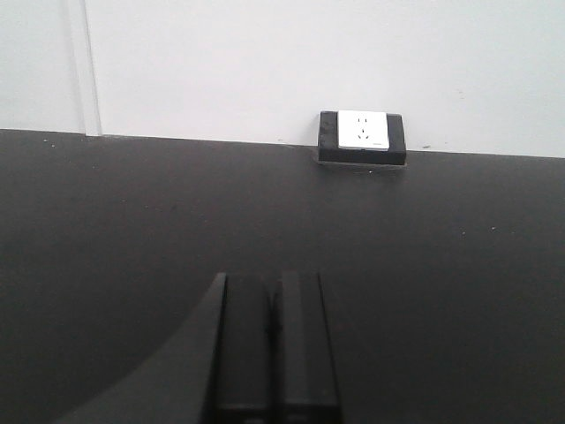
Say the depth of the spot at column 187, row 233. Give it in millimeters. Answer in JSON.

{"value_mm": 509}

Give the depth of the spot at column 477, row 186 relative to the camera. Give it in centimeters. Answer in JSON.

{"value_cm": 67.2}

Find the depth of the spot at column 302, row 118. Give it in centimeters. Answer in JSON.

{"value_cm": 81.4}

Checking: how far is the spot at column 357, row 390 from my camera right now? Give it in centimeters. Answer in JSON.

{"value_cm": 7.7}

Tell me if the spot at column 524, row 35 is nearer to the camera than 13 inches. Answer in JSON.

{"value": false}

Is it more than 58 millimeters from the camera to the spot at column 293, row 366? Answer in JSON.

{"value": true}

